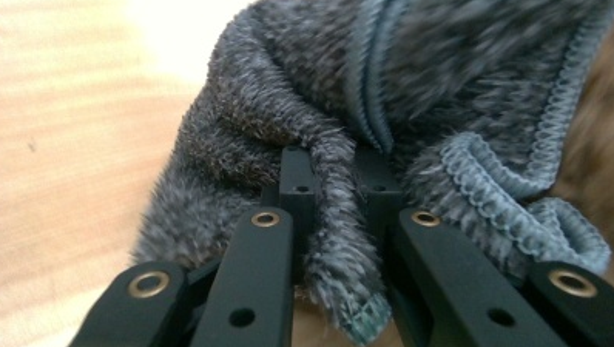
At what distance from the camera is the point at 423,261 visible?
63 millimetres

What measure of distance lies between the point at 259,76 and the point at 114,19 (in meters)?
0.184

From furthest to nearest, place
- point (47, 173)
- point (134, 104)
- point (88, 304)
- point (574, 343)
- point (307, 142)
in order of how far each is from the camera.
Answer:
point (134, 104) → point (47, 173) → point (88, 304) → point (307, 142) → point (574, 343)

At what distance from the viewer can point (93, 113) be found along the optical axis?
18.0 cm

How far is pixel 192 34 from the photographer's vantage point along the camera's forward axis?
9.13 inches

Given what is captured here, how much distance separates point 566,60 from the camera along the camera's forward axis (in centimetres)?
8.7

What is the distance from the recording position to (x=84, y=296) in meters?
0.128

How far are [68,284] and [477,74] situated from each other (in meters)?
0.161

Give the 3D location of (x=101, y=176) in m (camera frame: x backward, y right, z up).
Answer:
(-0.159, -0.099, -0.002)

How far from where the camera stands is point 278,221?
7.6 centimetres

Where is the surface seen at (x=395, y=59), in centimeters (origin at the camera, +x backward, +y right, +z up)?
(-8.6, 2.3, 2.9)

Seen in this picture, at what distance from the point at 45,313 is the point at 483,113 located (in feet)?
0.541

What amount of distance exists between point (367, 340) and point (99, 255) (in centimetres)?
11.9

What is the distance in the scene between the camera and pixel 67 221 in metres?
0.144

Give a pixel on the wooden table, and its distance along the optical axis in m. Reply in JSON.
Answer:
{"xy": [64, 105], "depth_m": 0.180}

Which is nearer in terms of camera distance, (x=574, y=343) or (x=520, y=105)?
(x=574, y=343)

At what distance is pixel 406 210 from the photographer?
0.080 meters
